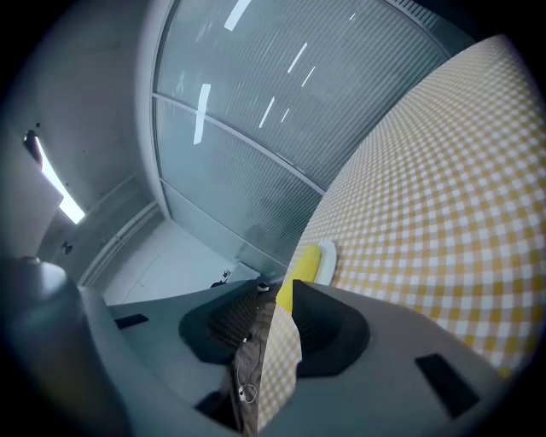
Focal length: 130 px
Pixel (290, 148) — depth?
0.673 m.
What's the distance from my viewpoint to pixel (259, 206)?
1.069 m.
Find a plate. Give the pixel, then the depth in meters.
(328, 259), 0.244 m
